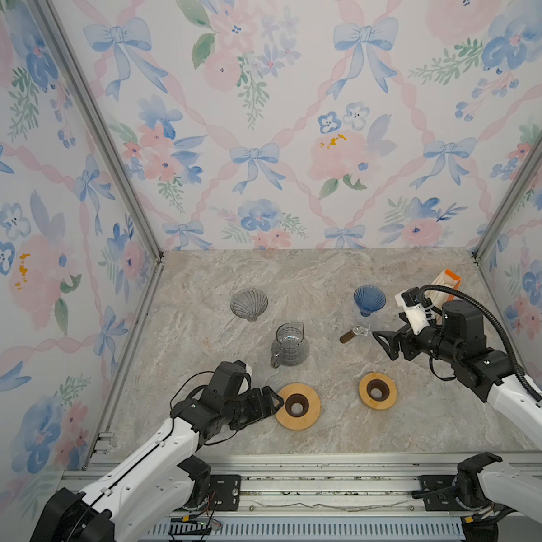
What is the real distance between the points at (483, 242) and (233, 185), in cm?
89.2
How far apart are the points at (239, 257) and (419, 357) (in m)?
0.69
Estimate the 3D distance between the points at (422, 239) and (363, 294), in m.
0.36
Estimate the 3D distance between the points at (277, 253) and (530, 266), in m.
0.81
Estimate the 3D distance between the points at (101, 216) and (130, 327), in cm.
36.4
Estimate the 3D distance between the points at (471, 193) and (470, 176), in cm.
6.7
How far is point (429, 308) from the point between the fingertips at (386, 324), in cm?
14.7
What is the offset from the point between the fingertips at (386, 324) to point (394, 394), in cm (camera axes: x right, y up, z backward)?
4.2, -19.0, -8.1
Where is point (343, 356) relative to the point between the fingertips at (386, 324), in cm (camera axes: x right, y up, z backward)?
-7.8, -11.1, -17.4
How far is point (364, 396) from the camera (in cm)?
87.7
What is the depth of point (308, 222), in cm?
117.0
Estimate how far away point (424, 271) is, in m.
1.18
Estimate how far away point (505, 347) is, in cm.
52.3
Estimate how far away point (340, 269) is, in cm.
118.7
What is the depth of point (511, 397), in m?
0.52
